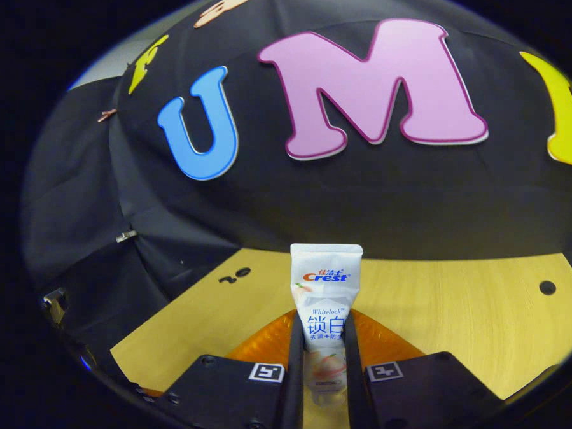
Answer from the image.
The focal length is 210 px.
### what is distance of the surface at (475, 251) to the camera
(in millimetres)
417 mm

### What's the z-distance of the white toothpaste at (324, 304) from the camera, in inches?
5 in

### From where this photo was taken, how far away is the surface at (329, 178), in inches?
21 in

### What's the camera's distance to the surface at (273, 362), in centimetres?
7 cm

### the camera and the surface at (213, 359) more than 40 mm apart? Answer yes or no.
yes

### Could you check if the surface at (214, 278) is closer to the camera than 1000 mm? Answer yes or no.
yes

